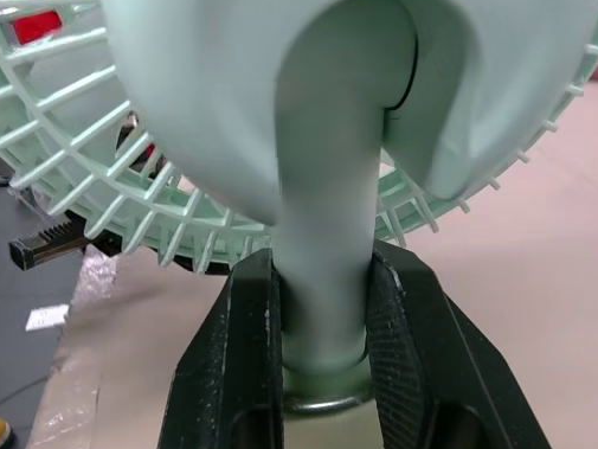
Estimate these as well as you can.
quick q: the spot at (374,29) under 10 cm from the cam?
Yep.
I need the depth offset of the spot at (132,425) relative to the spot at (380,353), please.
About 13.4 cm.
Can you tell how far the spot at (123,194) is from the camera?
About 8.4 cm.
How far away from the viewer does the spot at (123,431) sit?
About 21.0 cm.
Could you estimate how far the spot at (134,383) is from the camera?
About 23.2 cm.
Please report the distance between the lens and the spot at (492,367).
About 6.4 cm.
